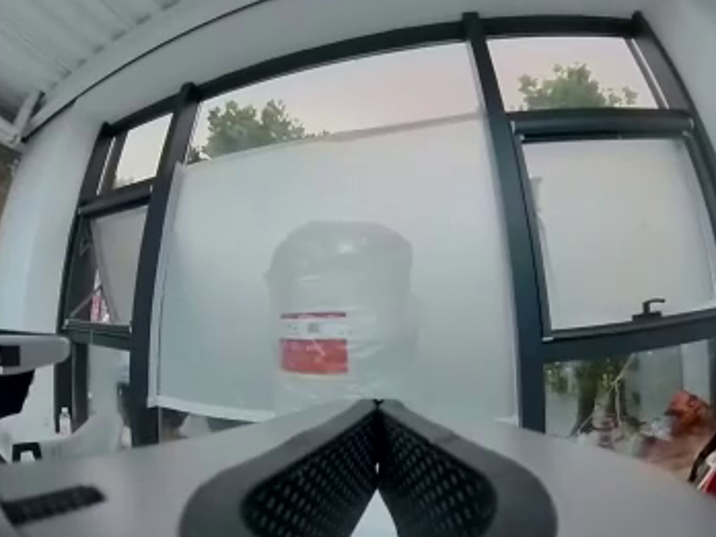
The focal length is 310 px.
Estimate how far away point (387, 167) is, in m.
1.276
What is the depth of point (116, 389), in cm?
148.3
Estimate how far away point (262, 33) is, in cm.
141.0
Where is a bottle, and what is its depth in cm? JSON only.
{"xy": [338, 305], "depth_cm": 50.0}
